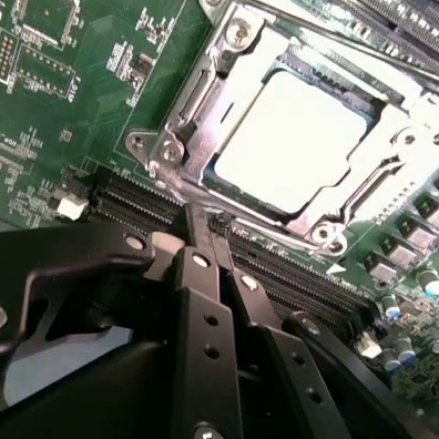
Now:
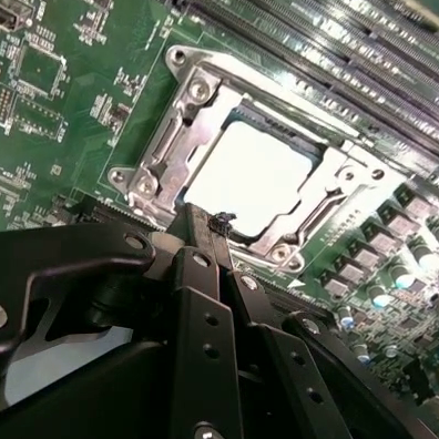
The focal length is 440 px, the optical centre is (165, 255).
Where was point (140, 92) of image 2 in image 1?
[166, 39]
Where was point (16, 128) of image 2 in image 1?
[20, 85]
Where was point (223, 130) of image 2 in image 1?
[264, 83]
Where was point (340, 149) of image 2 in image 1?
[401, 106]
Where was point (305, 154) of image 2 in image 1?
[358, 113]
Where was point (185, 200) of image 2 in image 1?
[216, 170]
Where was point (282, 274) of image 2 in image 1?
[320, 258]
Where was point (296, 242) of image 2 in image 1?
[340, 219]
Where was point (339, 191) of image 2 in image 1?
[396, 158]
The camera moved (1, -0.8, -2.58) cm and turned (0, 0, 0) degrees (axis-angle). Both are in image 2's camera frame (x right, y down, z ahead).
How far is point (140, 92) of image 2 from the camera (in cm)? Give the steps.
Match in image 1: (166, 39)
Lens distortion: small
Without the rotation = (166, 39) rotated by (0, 0, 0) degrees = (166, 39)
Parallax in y = 39 - 92 = -53 px
Pixels from centre = 39 - 255 = -216 px
Depth = (focal length * move down - pixels from centre * move ahead) / parallax = (440 * (-0.8) - (-216) * (-2.58)) / (-53) = (-352 - 557.28) / (-53) = -909.28 / (-53) = 17.2 cm
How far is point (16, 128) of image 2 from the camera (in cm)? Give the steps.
Match in image 1: (20, 85)
Lens distortion: small
Without the rotation = (20, 85) rotated by (0, 0, 0) degrees = (20, 85)
Parallax in y = 85 - 128 = -43 px
Pixels from centre = 85 - 255 = -170 px
Depth = (focal length * move down - pixels from centre * move ahead) / parallax = (440 * (-0.8) - (-170) * (-2.58)) / (-43) = (-352 - 438.6) / (-43) = -790.6 / (-43) = 18.4 cm
